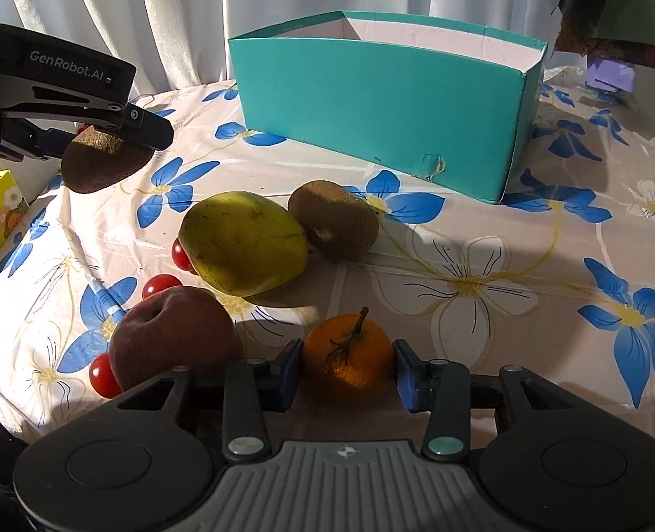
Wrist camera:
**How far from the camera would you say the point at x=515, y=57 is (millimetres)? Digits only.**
293

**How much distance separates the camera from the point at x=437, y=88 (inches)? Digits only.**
7.9

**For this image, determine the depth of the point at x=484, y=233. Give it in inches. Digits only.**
8.6

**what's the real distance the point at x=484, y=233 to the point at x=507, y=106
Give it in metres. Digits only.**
0.090

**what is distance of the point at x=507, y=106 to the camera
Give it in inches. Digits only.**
7.0

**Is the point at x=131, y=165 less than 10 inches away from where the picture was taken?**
Yes

